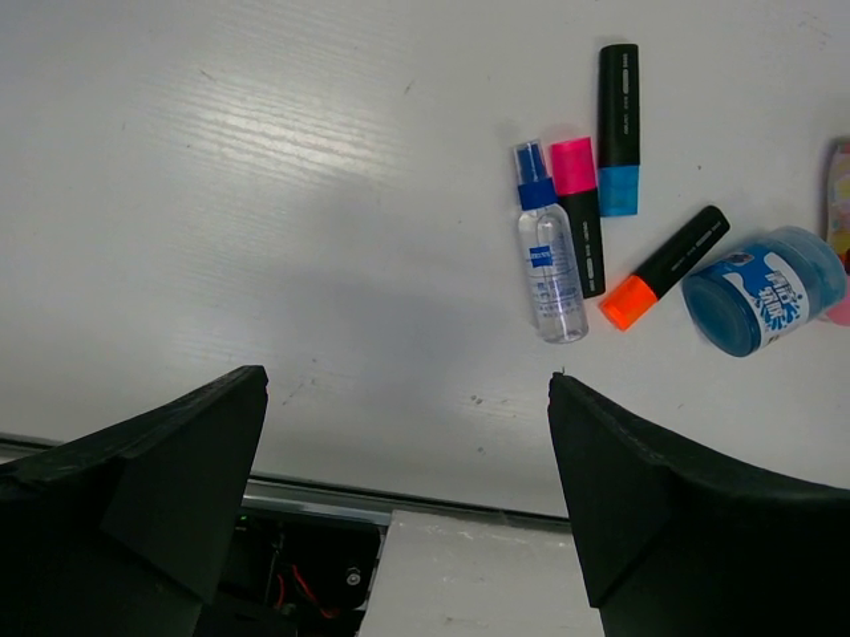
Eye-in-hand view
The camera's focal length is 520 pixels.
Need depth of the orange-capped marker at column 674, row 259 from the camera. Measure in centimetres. Roughly 35.5 centimetres
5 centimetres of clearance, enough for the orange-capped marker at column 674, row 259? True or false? True
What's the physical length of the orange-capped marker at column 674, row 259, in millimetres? Roughly 106 millimetres
